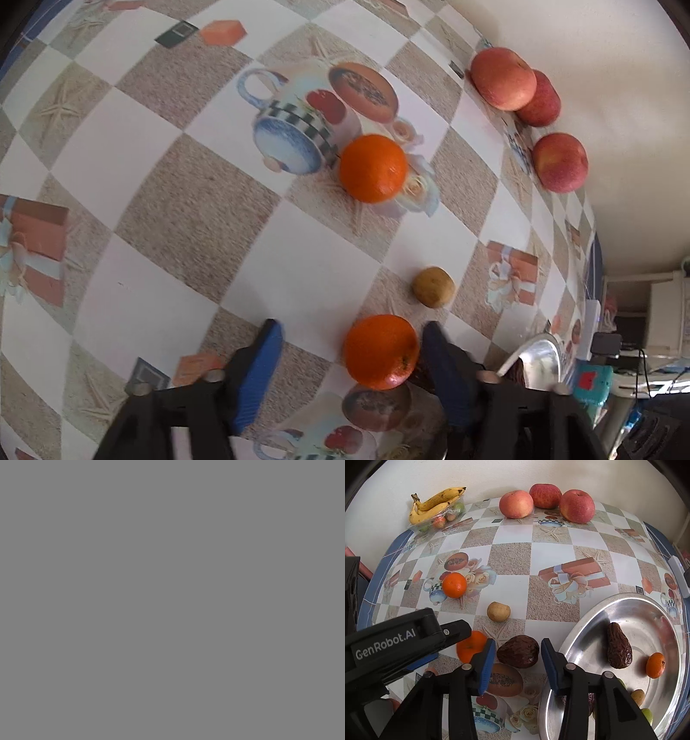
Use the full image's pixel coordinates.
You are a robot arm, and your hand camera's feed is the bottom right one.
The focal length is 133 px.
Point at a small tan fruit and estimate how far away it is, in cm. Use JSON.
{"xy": [498, 612], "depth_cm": 14.8}
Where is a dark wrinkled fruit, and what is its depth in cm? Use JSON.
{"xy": [517, 651], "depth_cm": 12.2}
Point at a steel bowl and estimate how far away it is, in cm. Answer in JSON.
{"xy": [582, 630], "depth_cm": 11.6}
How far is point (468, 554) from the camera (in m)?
0.22
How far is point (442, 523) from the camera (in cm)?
27.7
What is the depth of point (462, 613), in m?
0.18
